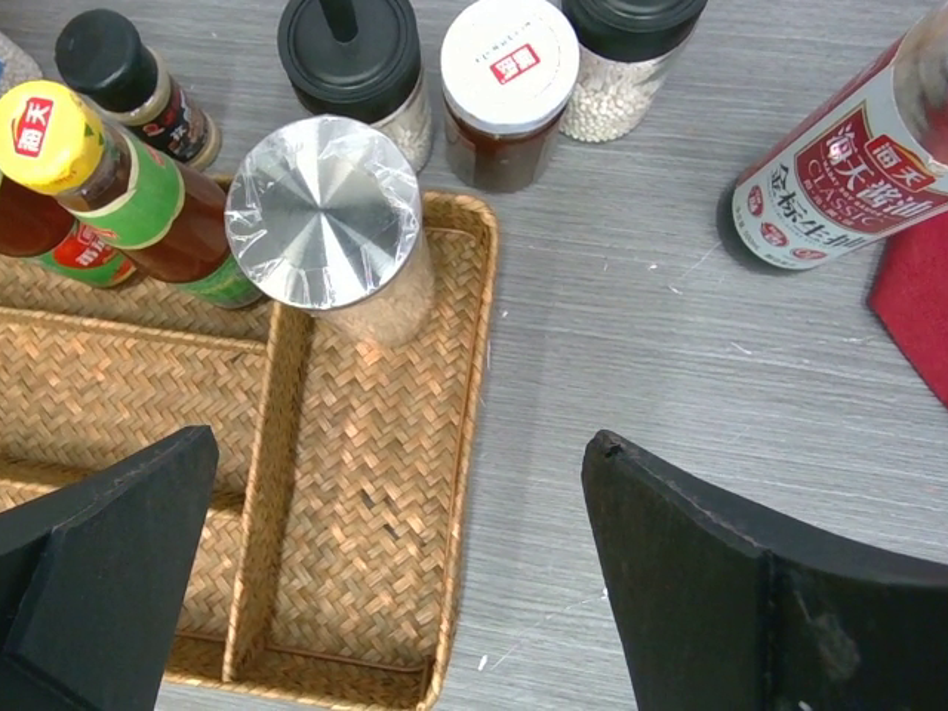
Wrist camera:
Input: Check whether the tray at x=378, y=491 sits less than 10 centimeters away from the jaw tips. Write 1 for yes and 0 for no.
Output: 0
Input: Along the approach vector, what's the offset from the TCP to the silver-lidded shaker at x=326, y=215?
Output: ~9.8 centimeters
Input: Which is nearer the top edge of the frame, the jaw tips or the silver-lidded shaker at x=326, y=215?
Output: the silver-lidded shaker at x=326, y=215
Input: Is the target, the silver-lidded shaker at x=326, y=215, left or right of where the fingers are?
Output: left
